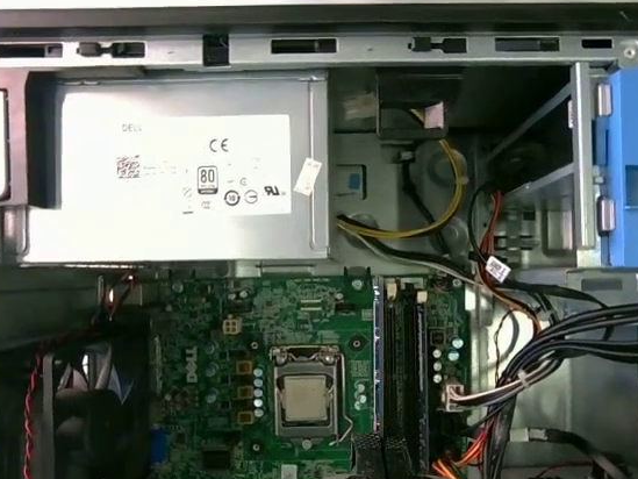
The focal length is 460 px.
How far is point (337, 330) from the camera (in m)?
0.34
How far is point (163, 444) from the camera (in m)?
0.33
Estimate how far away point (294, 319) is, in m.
0.34
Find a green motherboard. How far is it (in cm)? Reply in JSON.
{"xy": [264, 367], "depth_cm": 33.6}
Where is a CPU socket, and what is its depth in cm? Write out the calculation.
Location: (305, 370)
Edges: (306, 345), (306, 437)
Size in pixels = 437 - 345 = 92 px
Physical size ≈ 6.6 cm
Depth = focal length * physical size / size in pixels = 460 * 6.6 / 92 = 33.0 cm
